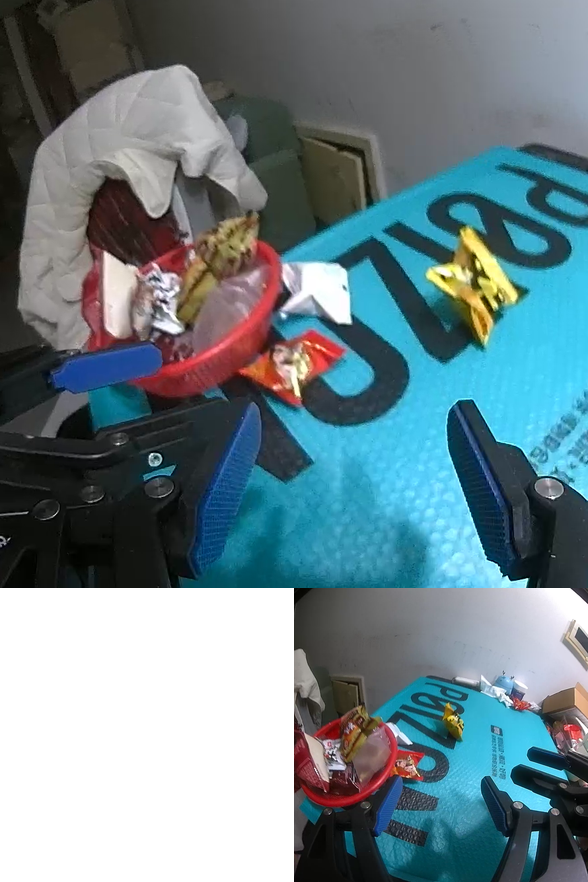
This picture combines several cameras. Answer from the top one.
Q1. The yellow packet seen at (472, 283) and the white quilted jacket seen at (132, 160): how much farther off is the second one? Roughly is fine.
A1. 17 in

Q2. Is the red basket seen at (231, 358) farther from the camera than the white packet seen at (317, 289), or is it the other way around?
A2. the white packet

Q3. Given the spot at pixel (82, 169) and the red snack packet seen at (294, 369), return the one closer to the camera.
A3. the red snack packet seen at (294, 369)

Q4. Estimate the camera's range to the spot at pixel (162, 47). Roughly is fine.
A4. 83 in

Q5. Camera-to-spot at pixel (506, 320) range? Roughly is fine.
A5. 11 in

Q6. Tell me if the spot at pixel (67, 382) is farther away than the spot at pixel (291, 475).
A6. no

